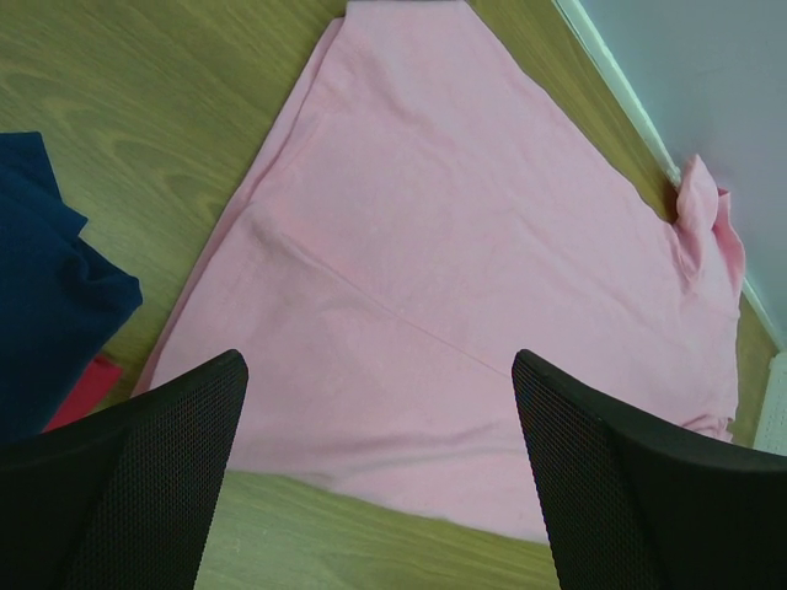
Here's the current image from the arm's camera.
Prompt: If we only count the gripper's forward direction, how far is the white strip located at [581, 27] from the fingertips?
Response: 375 millimetres

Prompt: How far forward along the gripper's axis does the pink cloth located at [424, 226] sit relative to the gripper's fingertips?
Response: 168 millimetres

